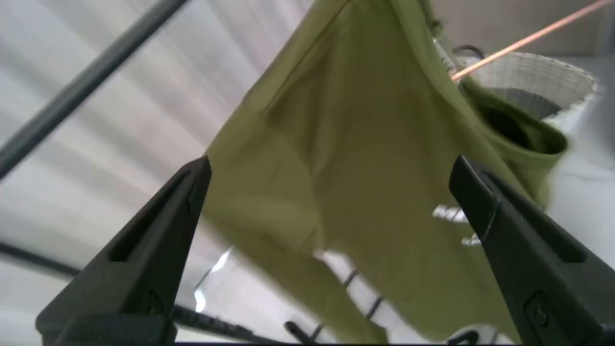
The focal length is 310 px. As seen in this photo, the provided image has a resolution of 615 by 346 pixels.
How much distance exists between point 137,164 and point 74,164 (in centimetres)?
19.5

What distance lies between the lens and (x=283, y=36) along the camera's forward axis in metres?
1.40

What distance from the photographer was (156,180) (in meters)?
1.21

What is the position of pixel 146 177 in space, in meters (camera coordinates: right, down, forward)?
(-0.613, 0.015, 1.189)

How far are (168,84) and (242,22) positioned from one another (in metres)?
0.39

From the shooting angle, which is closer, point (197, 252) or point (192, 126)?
point (192, 126)

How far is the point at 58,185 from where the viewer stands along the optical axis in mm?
1001

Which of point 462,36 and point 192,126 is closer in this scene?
point 192,126

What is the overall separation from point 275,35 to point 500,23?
3.449 ft

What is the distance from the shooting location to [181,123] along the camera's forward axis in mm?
1220

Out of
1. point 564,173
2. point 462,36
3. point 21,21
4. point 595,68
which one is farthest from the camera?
point 462,36

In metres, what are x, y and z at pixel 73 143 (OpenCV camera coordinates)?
(-0.749, -0.096, 0.990)

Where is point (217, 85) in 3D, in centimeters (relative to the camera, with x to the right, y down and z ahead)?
(-35.6, -35.7, 125.2)

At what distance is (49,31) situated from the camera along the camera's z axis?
2.811ft

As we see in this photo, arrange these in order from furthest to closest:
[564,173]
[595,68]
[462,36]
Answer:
[462,36] → [595,68] → [564,173]

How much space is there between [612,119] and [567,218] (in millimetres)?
455

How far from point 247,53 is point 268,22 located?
168mm

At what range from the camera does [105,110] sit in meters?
1.03

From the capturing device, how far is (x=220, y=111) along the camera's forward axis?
1.31 metres

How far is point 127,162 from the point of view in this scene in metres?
1.12

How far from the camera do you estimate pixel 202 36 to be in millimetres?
1151

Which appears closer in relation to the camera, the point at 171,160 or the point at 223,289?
the point at 171,160

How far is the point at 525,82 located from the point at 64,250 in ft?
5.36
